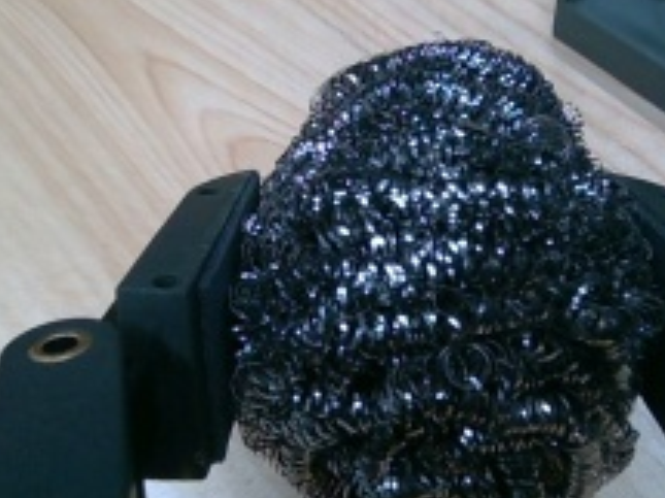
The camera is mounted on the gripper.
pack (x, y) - Not in this picture
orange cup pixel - No orange cup in this image
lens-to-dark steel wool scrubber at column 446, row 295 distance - 0.069 meters
